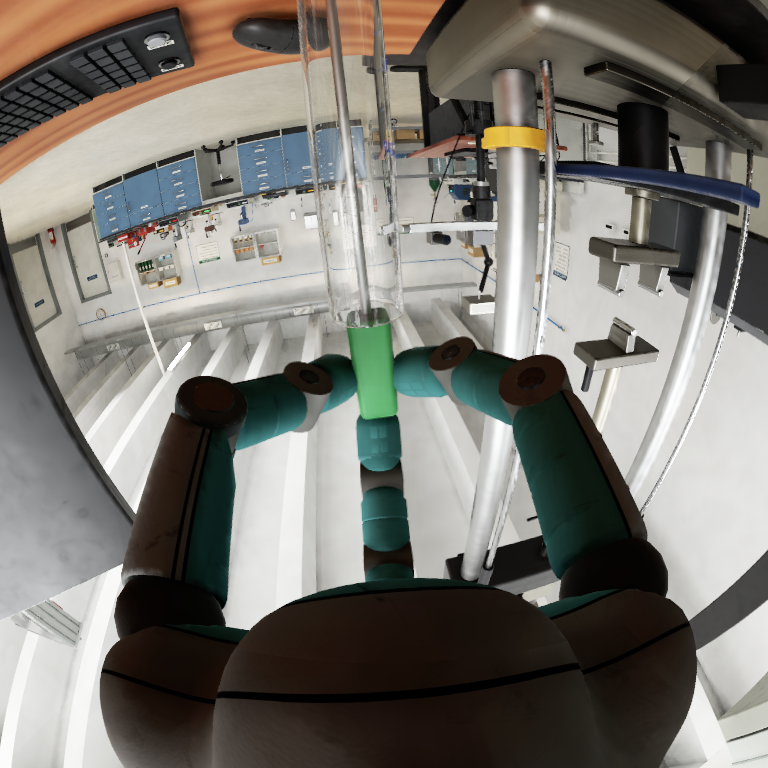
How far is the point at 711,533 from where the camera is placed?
5.975ft

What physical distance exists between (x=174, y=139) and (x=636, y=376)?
5342 mm

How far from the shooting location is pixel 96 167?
2532 millimetres

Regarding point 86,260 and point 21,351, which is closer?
point 21,351

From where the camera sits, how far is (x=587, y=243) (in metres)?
3.199

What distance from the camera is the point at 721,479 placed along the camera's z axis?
5.847 feet

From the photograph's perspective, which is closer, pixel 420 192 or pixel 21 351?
pixel 21 351

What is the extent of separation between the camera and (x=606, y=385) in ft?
2.216

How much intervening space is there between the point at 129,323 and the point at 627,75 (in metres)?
9.473

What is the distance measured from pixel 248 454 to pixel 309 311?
356.1cm

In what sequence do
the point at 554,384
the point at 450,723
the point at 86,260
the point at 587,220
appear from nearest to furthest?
the point at 450,723 → the point at 554,384 → the point at 587,220 → the point at 86,260

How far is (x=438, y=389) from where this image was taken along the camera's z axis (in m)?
0.139

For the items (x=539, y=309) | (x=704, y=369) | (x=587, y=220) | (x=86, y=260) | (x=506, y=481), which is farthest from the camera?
(x=86, y=260)

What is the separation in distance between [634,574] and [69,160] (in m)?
4.034

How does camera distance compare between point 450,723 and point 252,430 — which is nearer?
point 450,723

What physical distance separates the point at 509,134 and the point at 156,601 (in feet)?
1.796

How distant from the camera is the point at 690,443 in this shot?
2143mm

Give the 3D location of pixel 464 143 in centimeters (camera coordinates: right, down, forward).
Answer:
(39.3, -117.5, 143.4)

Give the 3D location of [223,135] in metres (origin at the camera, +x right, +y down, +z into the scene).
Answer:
(-1.937, -2.999, 3.255)

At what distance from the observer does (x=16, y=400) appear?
178 millimetres

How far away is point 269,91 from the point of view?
2071mm

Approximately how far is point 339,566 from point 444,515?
4.042ft

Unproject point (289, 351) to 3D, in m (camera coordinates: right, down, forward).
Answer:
(-1.997, -0.687, 7.318)
